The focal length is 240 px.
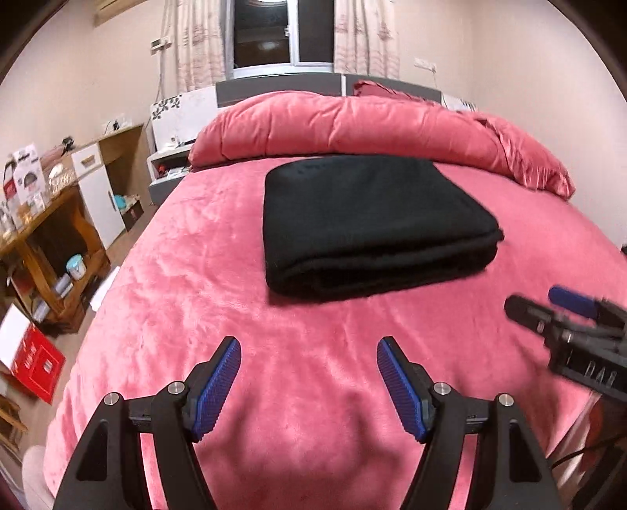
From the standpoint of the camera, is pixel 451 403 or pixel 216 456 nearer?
pixel 451 403

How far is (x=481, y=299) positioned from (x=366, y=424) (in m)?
0.197

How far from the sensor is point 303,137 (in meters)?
0.600

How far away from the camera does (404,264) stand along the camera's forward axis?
22.3cm

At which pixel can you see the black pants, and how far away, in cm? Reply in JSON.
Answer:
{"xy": [372, 223], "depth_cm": 22.1}

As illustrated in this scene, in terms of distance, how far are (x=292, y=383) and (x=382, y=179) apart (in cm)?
26.3

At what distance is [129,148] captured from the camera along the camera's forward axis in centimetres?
143.1

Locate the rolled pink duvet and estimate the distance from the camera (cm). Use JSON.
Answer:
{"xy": [352, 125], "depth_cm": 58.8}

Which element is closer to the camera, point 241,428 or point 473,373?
point 241,428

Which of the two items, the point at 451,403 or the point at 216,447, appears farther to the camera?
the point at 216,447

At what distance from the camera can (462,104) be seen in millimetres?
1517

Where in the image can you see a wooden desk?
(47, 235)

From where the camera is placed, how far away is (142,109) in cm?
127.3

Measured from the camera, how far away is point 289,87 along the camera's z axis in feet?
4.510

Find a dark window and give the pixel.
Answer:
[282, 31]

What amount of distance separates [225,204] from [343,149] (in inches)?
16.03

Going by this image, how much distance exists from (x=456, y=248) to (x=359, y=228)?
0.363 ft

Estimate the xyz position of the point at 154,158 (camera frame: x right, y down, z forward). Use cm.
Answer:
(-110.5, -82.6, 133.5)

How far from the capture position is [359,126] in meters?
0.588

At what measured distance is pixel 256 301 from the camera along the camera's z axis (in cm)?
24.3

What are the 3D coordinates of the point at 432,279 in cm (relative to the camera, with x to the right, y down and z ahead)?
(14.3, 0.8, 25.0)

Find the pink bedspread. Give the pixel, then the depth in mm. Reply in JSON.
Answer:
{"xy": [188, 283], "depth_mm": 268}
